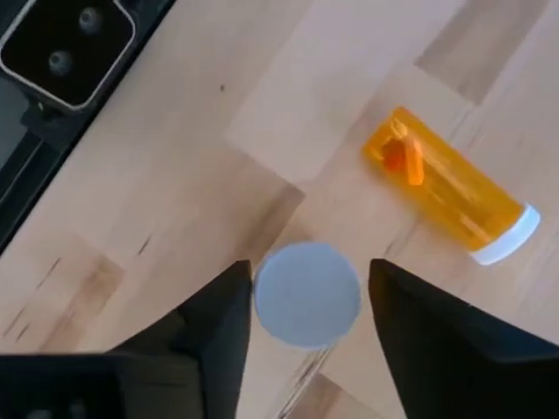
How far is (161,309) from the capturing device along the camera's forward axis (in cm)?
15.4

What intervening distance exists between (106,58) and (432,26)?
0.427 feet

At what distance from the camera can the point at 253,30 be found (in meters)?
0.16

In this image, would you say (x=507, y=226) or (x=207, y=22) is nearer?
(x=507, y=226)

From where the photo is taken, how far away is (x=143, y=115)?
0.16 metres

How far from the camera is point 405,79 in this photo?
0.502ft

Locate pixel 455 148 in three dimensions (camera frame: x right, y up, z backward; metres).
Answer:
(0.071, 0.025, -0.150)

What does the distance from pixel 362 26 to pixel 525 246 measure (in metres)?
0.11

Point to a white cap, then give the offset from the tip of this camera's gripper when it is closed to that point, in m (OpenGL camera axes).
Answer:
[306, 295], offset (-0.004, -0.002, 0.018)

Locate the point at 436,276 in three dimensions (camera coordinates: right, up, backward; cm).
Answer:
(6.2, -2.6, -14.8)

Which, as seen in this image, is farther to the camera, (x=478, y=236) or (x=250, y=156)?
(x=250, y=156)

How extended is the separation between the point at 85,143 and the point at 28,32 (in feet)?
0.18

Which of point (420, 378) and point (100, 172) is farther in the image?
point (100, 172)

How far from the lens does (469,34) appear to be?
15.3 cm

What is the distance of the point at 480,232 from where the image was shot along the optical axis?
0.13 metres

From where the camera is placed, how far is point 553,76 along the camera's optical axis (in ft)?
0.49

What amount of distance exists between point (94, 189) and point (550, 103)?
19.0 cm

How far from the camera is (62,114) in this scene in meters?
0.15
